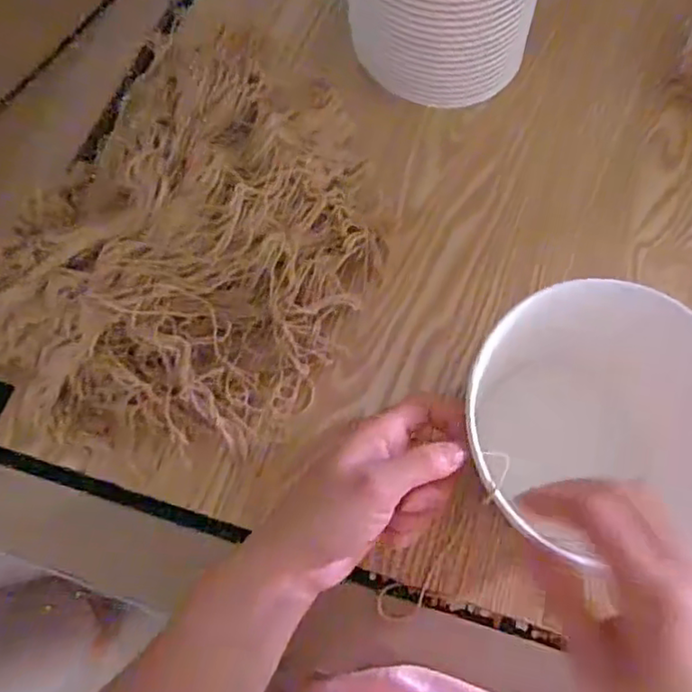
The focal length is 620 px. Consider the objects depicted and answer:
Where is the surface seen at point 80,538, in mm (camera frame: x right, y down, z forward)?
(-313, 231, 855)

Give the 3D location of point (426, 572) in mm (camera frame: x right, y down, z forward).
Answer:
(61, 160, 451)

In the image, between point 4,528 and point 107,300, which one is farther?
point 4,528

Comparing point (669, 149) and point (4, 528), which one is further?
point (4, 528)

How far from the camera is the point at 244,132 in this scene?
507 millimetres

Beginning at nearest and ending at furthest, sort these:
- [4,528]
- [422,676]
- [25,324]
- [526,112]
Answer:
1. [422,676]
2. [25,324]
3. [526,112]
4. [4,528]

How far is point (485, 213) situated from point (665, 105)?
195 millimetres

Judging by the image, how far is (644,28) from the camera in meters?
0.52

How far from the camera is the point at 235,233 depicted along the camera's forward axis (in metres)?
0.47

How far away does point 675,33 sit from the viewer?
0.51 meters

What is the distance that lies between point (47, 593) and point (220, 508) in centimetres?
46.4

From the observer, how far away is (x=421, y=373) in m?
0.49

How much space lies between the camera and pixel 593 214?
1.607 feet

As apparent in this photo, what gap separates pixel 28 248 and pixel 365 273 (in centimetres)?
24.0

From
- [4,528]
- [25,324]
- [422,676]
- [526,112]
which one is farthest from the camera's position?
[4,528]

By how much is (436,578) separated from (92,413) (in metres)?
0.27

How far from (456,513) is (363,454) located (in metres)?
0.16

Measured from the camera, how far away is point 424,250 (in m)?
0.51

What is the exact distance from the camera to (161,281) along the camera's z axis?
0.47m

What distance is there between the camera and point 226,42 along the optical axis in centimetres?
57.5

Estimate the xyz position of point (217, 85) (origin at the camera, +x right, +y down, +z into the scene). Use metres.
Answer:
(-0.105, -0.225, 0.537)

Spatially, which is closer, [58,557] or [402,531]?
[402,531]

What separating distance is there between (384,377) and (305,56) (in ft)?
1.04
